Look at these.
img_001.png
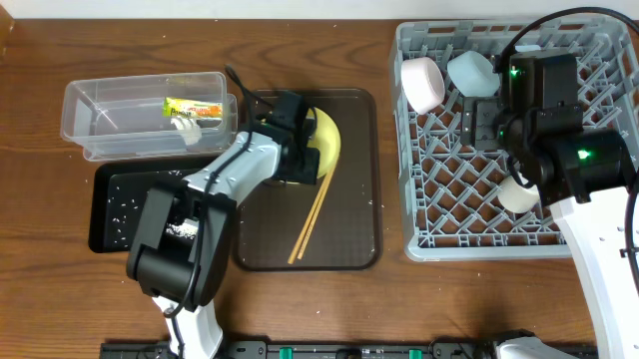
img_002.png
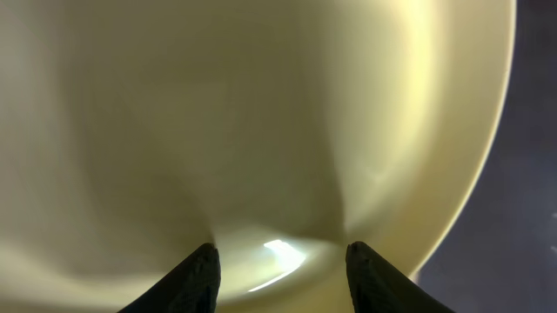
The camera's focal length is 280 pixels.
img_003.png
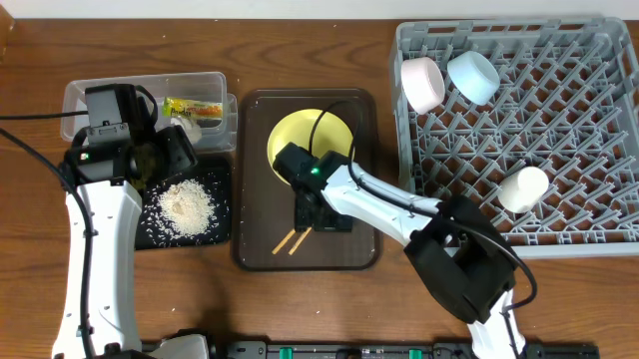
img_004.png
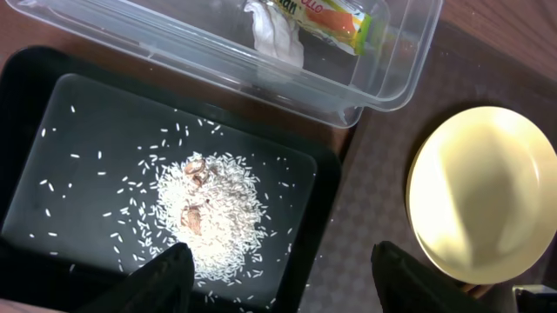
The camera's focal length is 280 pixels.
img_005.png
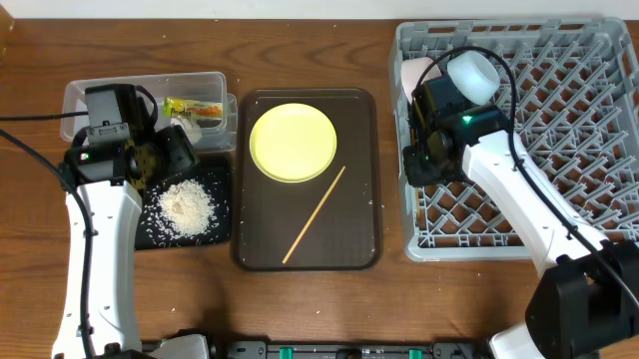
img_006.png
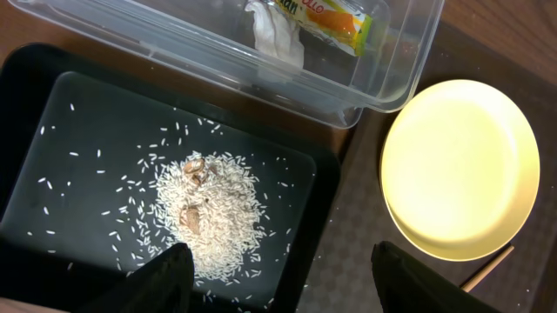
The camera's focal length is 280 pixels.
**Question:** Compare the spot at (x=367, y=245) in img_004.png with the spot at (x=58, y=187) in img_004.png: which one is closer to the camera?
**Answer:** spot at (x=58, y=187) in img_004.png

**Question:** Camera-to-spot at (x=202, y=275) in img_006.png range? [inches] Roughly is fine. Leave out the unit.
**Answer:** 10

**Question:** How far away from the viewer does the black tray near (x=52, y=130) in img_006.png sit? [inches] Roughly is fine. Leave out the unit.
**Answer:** 10

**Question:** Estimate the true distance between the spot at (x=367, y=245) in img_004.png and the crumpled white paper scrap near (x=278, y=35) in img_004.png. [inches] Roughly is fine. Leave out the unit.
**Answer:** 9

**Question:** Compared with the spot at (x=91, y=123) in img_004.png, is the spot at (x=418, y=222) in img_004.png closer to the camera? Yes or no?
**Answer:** No

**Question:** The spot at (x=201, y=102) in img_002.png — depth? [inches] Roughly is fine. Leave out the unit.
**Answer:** 3

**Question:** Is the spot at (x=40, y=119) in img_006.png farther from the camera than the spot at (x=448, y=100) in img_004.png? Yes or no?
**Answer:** No

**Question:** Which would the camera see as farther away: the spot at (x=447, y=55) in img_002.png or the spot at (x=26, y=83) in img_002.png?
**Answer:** spot at (x=447, y=55) in img_002.png

